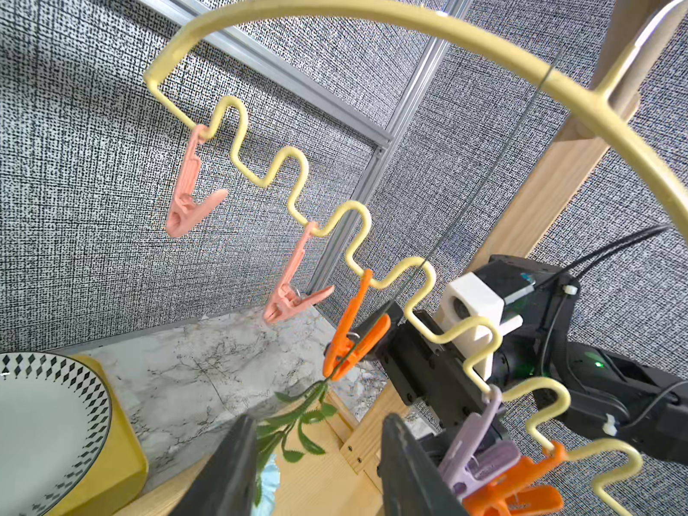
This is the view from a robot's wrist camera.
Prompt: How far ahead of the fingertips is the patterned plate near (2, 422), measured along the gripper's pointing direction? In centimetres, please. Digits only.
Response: 15.4

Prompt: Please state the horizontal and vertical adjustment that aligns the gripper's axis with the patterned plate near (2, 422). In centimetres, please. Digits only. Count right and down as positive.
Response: -35.5, 21.0

